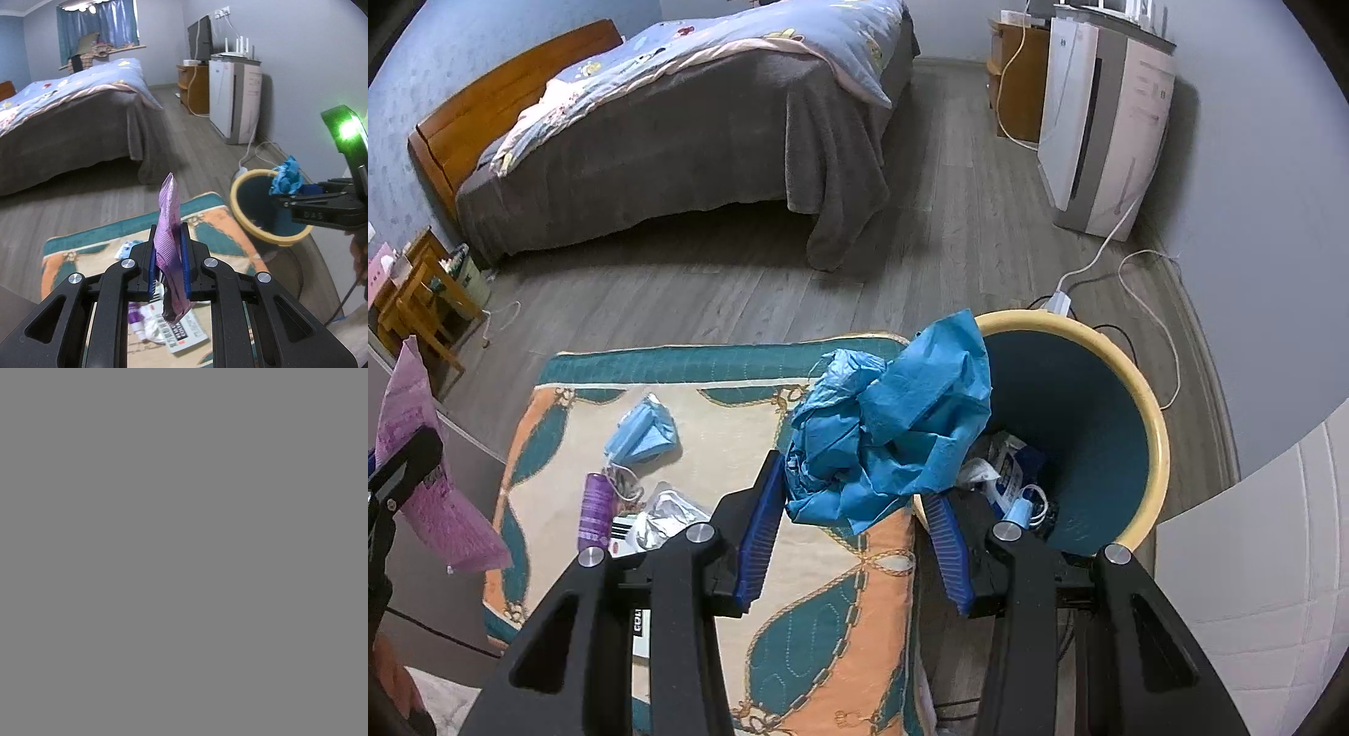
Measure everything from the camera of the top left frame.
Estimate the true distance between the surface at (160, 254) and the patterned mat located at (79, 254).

Around 36.0 centimeters.

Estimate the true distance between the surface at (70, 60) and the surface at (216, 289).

Around 347.7 centimeters.

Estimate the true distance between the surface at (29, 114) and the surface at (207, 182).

Around 100.0 centimeters.

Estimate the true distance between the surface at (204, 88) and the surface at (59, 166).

Around 132.4 centimeters.

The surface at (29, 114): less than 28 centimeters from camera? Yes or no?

No.

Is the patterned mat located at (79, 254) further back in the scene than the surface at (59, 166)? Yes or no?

No.

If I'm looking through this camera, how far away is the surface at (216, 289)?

Somewhere near 6.1 centimeters.

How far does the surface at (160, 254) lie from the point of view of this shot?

Close to 8.6 centimeters.

